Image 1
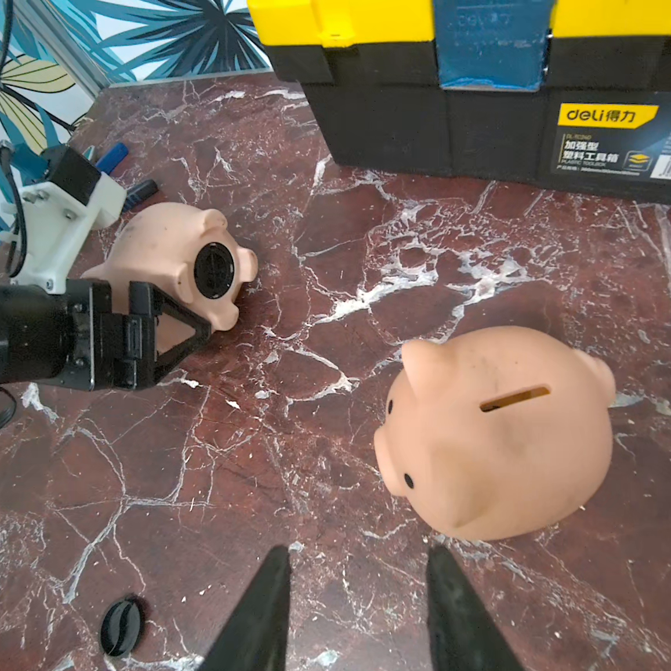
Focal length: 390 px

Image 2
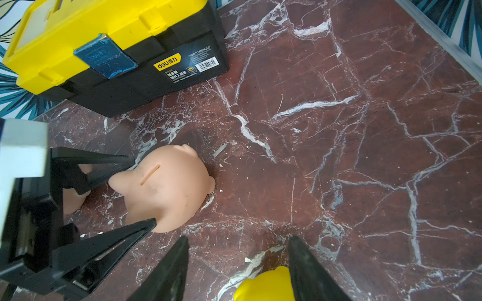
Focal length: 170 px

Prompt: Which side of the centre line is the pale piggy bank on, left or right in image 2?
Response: left

